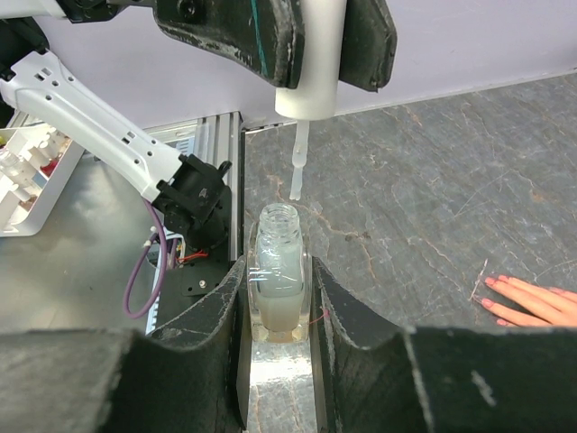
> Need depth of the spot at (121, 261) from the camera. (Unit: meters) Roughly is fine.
around 0.56 meters
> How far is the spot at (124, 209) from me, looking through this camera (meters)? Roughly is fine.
around 0.63 meters
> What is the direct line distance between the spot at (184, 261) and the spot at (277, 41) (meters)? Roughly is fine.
around 0.49 meters
